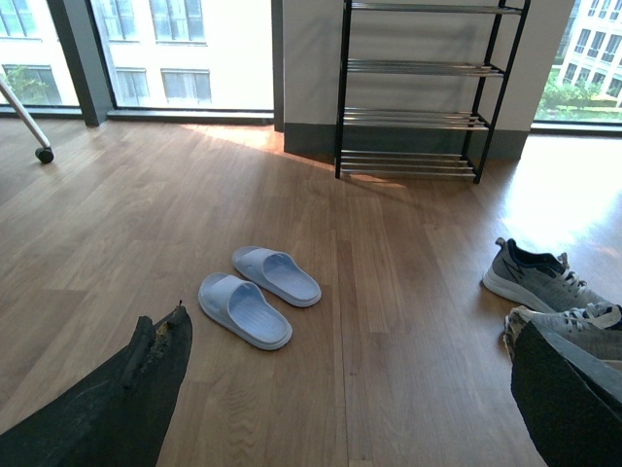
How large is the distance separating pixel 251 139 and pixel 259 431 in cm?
134.2

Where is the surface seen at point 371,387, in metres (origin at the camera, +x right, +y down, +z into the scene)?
(0.104, 0.251, 0.655)

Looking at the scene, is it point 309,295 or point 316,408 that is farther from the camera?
point 309,295

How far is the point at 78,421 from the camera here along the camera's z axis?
6.1cm

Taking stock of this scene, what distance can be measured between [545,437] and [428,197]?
1194mm

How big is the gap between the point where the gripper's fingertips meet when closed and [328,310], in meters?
0.71

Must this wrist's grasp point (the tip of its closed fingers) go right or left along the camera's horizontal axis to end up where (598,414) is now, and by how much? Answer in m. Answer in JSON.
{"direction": "right", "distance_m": 0.044}

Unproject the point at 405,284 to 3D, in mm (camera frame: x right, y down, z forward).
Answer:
(213, 101, 868)

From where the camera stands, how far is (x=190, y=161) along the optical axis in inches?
57.93

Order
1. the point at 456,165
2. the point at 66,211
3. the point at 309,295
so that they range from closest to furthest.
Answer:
the point at 309,295
the point at 66,211
the point at 456,165

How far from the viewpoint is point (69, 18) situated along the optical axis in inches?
63.55

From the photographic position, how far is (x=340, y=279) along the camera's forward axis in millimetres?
881

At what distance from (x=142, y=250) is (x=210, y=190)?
36.6 cm

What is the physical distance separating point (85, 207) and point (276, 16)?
1.02 m

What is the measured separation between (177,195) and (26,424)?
48.99 inches

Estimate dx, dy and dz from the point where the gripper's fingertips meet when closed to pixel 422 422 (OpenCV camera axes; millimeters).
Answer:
(166, 265, 501)

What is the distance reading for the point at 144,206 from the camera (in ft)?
3.83

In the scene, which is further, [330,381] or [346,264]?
[346,264]

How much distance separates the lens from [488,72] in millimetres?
1341

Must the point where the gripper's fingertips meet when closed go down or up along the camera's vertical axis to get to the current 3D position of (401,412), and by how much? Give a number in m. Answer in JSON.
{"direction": "down", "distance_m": 0.255}

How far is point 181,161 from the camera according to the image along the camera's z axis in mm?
1481

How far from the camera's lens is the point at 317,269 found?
90.6 cm

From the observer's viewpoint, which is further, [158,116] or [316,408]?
[158,116]

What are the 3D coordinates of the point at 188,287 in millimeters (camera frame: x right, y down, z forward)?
(-267, 105, 844)

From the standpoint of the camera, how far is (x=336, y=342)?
0.73 m

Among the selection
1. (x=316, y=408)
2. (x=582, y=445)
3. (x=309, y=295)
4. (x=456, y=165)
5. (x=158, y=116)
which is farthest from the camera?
(x=158, y=116)

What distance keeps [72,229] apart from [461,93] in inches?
53.98
